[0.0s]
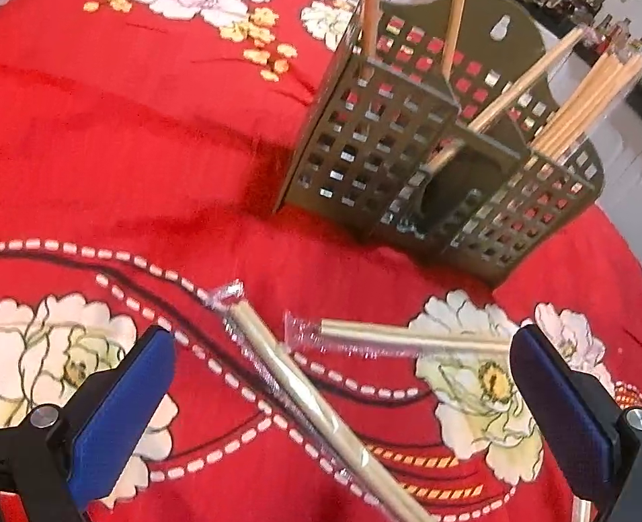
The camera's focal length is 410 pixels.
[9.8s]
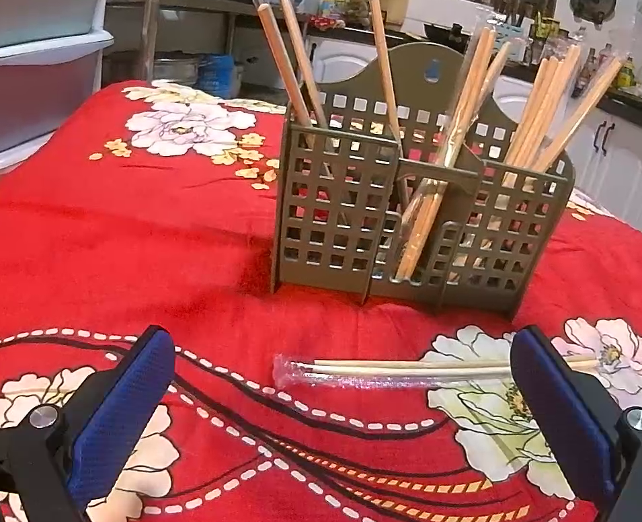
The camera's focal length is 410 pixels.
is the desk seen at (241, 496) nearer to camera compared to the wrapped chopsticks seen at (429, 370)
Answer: yes
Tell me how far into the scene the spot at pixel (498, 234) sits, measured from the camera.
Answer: 0.239 m
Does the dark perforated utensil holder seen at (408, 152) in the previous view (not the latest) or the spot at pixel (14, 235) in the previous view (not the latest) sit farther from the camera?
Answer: the dark perforated utensil holder seen at (408, 152) in the previous view (not the latest)
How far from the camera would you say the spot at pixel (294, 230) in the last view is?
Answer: 0.249 m
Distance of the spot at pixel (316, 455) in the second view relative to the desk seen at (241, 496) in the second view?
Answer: 0.038 m
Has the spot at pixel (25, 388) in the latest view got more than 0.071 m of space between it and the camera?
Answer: yes
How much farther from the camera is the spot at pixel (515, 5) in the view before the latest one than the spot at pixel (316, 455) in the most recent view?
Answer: 0.033 m
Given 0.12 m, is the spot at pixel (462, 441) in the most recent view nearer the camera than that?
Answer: no
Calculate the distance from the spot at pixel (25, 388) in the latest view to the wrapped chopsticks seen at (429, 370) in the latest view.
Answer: 0.204 m
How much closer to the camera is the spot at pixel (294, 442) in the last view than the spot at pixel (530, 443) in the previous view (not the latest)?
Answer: 0.040 m
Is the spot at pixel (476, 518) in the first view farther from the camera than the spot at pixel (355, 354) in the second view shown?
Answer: no
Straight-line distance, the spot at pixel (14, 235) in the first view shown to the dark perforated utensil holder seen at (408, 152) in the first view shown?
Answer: 0.203 m
